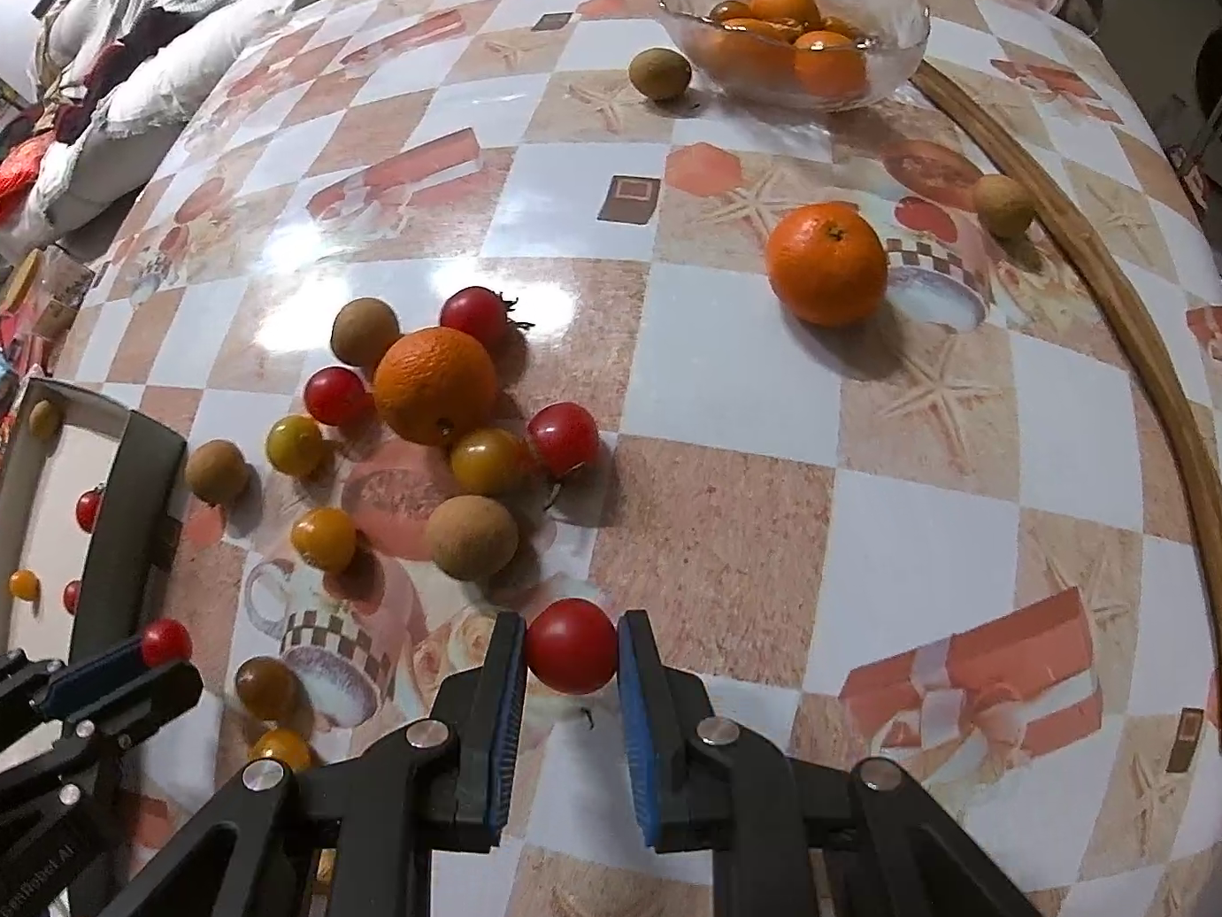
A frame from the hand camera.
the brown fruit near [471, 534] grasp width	2.4 cm
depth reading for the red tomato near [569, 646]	10.8 cm
